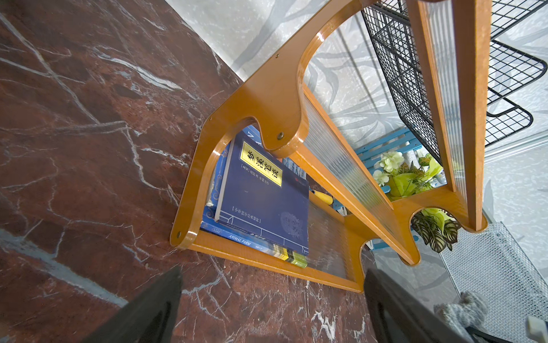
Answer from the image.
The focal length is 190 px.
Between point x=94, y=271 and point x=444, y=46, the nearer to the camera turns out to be point x=94, y=271.
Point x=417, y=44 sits 22 cm from the camera.
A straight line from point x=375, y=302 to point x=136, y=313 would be 9 cm long.
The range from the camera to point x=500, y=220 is 64 cm.
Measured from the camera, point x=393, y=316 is 7 cm away.
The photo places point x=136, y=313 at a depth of 7 cm.
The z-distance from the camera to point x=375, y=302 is 8 cm.
